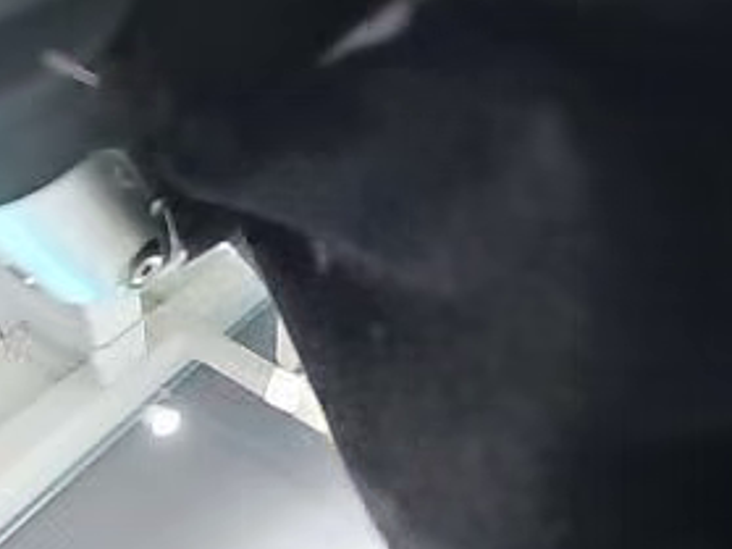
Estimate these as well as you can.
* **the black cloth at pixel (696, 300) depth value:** 63mm.
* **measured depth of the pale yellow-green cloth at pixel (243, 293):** Pale yellow-green cloth not found.
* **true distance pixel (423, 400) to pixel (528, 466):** 15mm.
